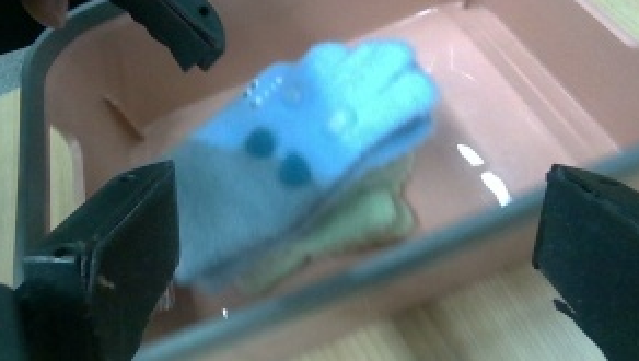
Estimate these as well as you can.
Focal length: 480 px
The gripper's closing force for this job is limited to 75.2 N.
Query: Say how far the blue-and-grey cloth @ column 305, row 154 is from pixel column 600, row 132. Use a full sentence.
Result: The distance of the blue-and-grey cloth @ column 305, row 154 from pixel column 600, row 132 is about 0.161 m.
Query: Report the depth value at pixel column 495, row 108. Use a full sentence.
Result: Pixel column 495, row 108 sits 0.266 m from the camera.
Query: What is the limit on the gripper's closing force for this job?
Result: The gripper's closing force is limited to 75.2 N.
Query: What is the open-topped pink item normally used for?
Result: It is normally used for holding or storing items.
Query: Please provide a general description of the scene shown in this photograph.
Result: A pink, open-topped container with a grey rim rests on a light wood-grain surface. Inside it lies a blue and grey fabric item that resembles a glove, with a pale yellow-green fabric item beneath it. Dark gripper parts are visible at the left and right edges, and the image is somewhat blurred.
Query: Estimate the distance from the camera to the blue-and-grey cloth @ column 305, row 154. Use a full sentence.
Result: In this image, the depth of the blue-and-grey cloth @ column 305, row 154 is roughly 0.186 m.
